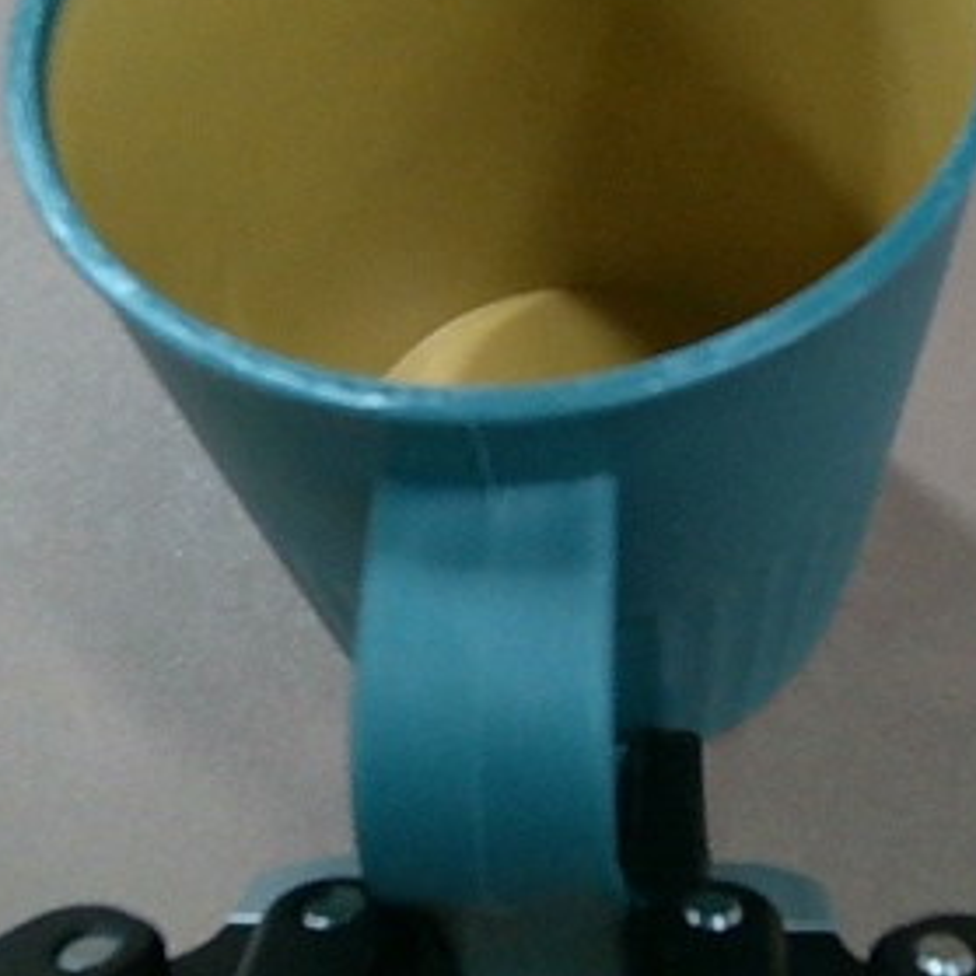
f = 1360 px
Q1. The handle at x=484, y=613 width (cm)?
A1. 1.9 centimetres.

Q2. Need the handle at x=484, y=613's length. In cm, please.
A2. 3.2 centimetres.

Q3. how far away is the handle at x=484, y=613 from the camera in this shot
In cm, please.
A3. 10.0 centimetres.

